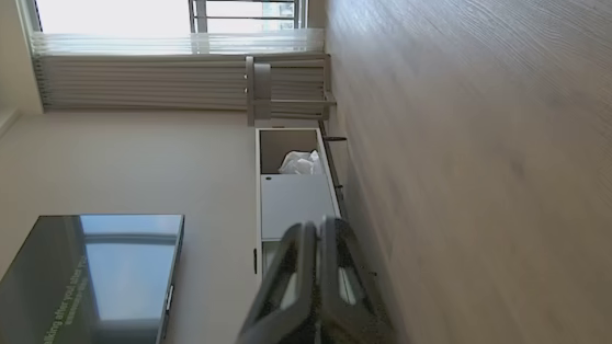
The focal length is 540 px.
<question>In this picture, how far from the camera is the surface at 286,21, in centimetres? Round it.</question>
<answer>Around 387 centimetres.</answer>
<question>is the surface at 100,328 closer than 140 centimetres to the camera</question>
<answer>No</answer>
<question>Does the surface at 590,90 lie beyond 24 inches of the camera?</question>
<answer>Yes</answer>
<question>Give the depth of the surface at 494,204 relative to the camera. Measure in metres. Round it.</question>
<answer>Roughly 1.14 metres from the viewpoint.</answer>
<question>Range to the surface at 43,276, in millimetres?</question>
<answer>It's 2438 millimetres away.</answer>
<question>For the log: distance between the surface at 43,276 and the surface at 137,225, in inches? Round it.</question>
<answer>About 19 inches apart.</answer>
